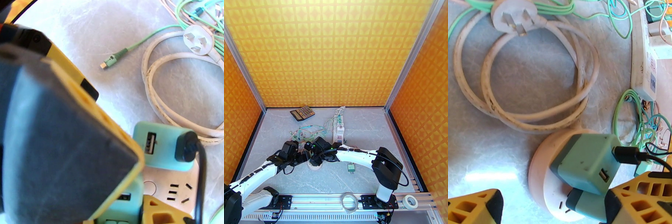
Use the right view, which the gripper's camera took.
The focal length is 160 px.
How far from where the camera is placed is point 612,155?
0.10 meters

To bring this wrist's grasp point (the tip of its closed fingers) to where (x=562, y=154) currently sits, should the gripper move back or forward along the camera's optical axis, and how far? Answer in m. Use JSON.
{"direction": "forward", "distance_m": 0.031}

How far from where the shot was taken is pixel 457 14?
0.288 feet

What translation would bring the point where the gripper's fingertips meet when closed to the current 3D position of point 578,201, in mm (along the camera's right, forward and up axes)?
(18, 16, -16)

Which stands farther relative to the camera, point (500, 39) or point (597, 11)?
point (597, 11)

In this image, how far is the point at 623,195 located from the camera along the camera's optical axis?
0.08m

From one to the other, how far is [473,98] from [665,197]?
0.17 m

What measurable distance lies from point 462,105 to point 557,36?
4.48 inches

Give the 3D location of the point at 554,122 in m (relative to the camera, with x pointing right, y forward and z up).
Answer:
(-0.006, 0.159, -0.010)

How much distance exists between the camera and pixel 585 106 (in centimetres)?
18.5

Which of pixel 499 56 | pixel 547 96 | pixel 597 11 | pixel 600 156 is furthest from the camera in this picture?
pixel 597 11

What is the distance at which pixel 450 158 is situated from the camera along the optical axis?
0.320ft

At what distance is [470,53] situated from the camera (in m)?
0.10

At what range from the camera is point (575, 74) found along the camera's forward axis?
6.73 inches

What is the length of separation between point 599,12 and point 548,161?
0.22 m

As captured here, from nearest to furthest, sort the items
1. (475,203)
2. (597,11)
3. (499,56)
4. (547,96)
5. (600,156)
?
(475,203)
(600,156)
(499,56)
(547,96)
(597,11)

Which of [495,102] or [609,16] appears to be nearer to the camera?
[495,102]

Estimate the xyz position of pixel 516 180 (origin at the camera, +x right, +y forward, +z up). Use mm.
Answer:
(-42, 136, -66)

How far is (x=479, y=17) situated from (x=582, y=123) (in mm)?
160

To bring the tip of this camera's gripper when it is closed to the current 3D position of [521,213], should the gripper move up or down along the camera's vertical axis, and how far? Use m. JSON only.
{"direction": "down", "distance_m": 0.061}

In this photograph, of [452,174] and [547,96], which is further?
[547,96]

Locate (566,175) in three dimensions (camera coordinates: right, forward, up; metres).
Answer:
(0.005, 0.103, -0.045)

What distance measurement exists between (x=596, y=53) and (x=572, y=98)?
0.201ft

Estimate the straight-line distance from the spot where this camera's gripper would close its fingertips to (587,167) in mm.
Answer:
27

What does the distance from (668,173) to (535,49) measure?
16.3 cm

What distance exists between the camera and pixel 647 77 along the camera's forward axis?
0.778ft

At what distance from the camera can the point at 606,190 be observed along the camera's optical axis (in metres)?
0.10
